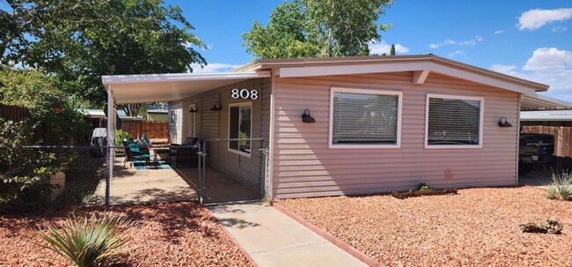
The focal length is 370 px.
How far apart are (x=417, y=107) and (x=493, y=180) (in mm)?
2913

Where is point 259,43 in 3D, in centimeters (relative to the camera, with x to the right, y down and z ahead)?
(-237, -793, 3269)

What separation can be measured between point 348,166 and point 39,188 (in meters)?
5.34

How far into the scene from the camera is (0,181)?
5.34m

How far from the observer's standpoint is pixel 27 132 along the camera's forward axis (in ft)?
19.5

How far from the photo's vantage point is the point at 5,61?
7164 millimetres

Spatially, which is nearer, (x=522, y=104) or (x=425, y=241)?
(x=425, y=241)

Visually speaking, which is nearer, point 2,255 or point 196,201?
point 2,255

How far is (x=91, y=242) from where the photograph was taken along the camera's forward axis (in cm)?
362

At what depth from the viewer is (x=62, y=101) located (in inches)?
401

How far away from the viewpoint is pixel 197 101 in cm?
1338

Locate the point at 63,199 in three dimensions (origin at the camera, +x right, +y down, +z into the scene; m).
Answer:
(-3.97, 1.18, 6.61)

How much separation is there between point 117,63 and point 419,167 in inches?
607

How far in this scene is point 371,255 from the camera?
166 inches

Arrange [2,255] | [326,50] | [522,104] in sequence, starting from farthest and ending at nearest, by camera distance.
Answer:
1. [326,50]
2. [522,104]
3. [2,255]

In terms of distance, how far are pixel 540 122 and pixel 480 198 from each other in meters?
8.42

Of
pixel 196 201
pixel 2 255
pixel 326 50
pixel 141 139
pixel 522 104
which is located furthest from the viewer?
pixel 326 50

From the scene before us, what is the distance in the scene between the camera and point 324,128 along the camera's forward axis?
7.21m

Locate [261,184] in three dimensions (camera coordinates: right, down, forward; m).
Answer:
(-0.48, 1.00, 7.27)

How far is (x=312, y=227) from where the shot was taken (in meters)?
5.29

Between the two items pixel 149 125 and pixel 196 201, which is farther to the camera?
pixel 149 125

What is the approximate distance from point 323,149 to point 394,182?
6.20 feet

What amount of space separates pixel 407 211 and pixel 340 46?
23.3m
